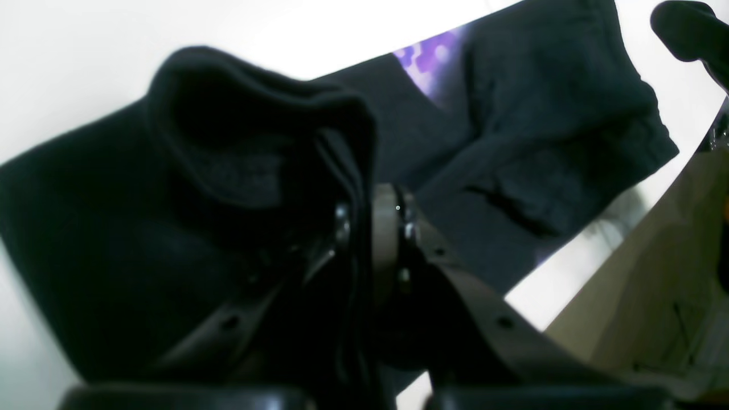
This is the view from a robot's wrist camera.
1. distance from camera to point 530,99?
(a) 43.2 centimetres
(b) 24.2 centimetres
(b) 24.2 centimetres
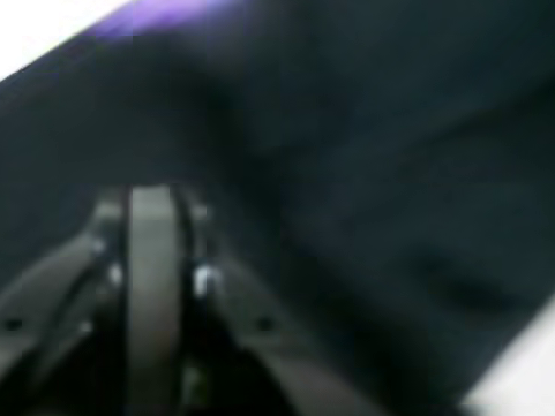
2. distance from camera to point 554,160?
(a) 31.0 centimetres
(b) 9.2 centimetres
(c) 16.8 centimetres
(a) 31.0 centimetres
